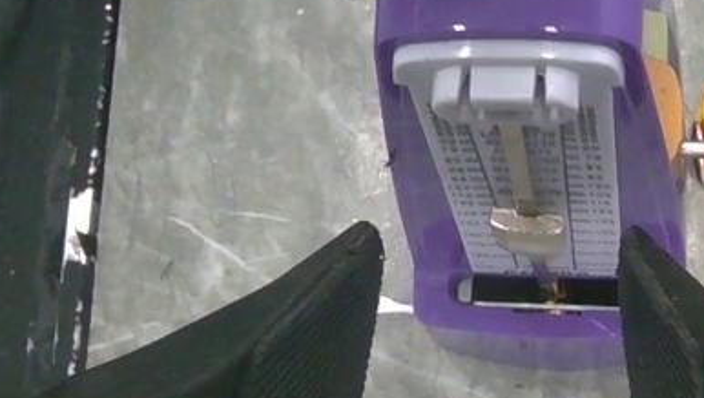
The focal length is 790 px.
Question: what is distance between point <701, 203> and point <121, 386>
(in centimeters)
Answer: It's about 24.7 centimeters.

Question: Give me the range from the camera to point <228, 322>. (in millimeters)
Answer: 104 millimeters.

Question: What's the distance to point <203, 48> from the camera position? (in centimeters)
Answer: 35.0 centimeters.

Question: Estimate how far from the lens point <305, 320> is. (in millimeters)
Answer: Approximately 107 millimeters.

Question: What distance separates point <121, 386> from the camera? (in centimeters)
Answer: The camera is 8.3 centimeters from point <121, 386>.

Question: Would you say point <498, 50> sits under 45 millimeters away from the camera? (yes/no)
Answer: No

